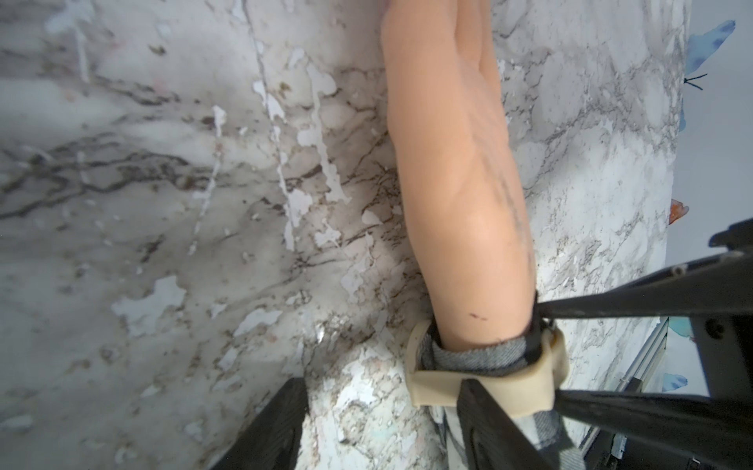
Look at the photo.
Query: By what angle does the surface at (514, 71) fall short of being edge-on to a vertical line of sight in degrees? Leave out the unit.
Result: 90
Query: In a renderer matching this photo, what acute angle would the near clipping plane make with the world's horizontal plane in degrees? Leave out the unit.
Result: 34
